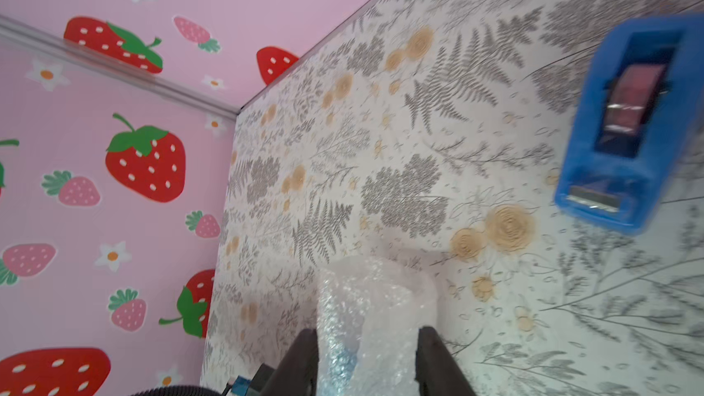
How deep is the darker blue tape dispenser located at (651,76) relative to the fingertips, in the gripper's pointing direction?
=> Roughly 0.100m
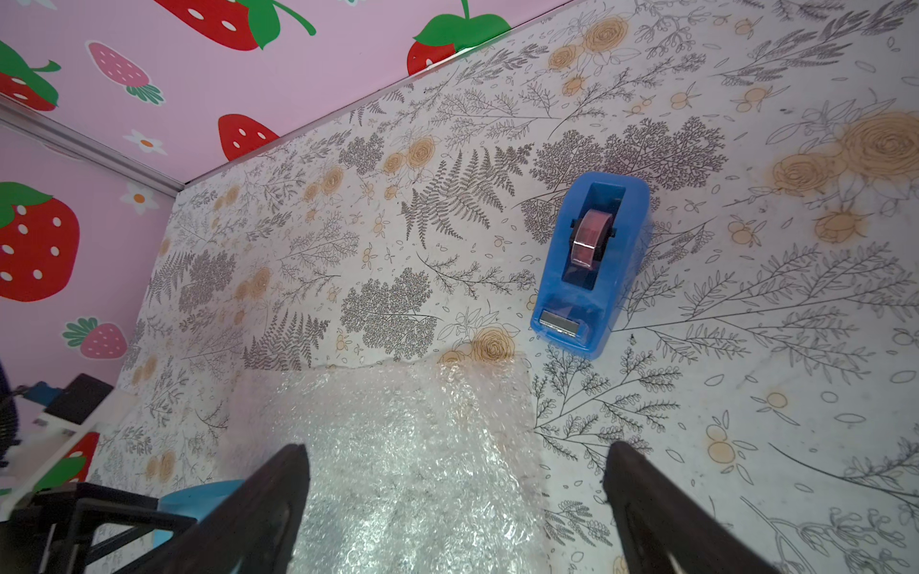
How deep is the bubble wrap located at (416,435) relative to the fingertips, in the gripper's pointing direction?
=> Roughly 0.137m
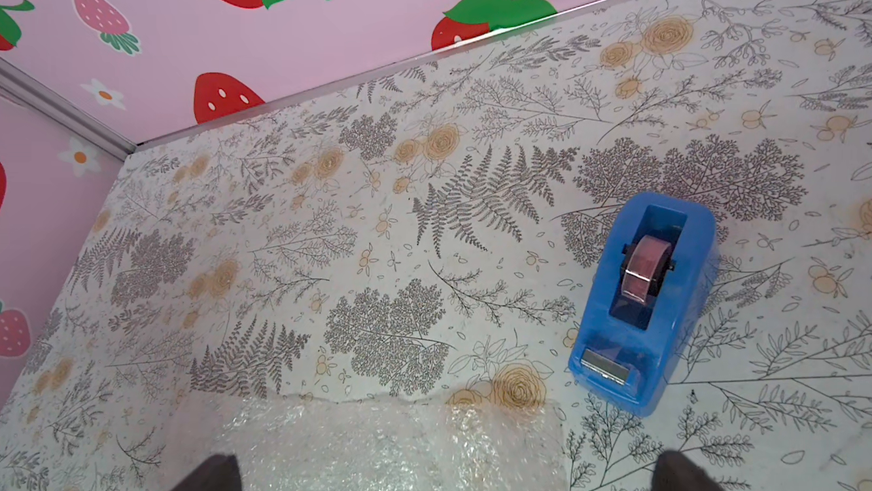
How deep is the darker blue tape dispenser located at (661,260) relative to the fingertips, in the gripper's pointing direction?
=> Roughly 0.152m
